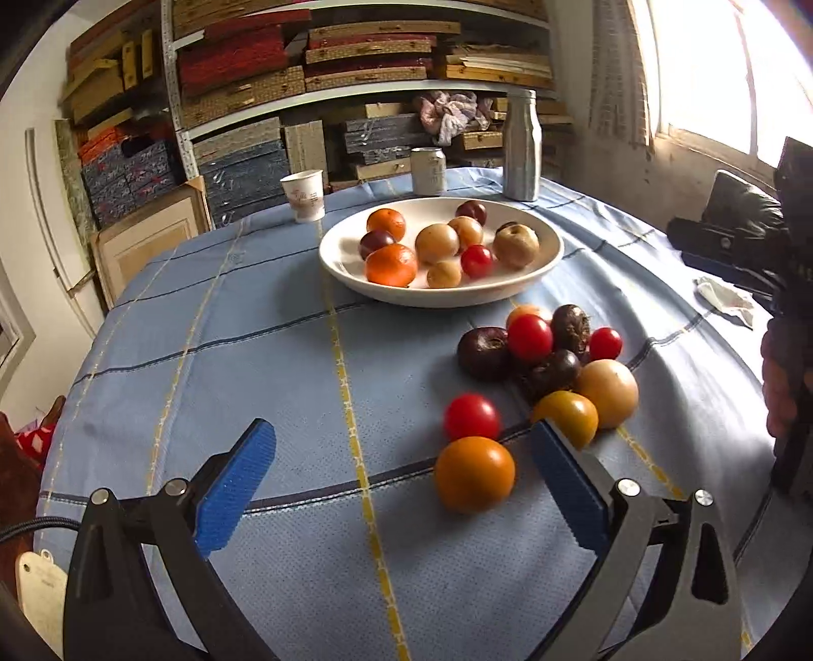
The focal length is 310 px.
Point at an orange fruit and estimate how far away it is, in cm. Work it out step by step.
Location: (394, 265)
Edges: (365, 261), (417, 267)
Span in the image = sqrt((417 - 365)**2 + (267 - 261)**2) = 52 px
Physical span ~ 4.4 cm
Depth = focal length * physical span / span in the image = 310 * 4.4 / 52 = 26.2 cm
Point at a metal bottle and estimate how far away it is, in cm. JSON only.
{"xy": [523, 131], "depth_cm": 41.6}
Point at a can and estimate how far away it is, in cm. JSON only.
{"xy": [427, 161], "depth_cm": 48.7}
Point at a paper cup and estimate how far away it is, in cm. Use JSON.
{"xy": [303, 186], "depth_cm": 44.9}
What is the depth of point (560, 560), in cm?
10.3
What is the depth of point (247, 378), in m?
0.221
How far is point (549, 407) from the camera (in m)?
0.144
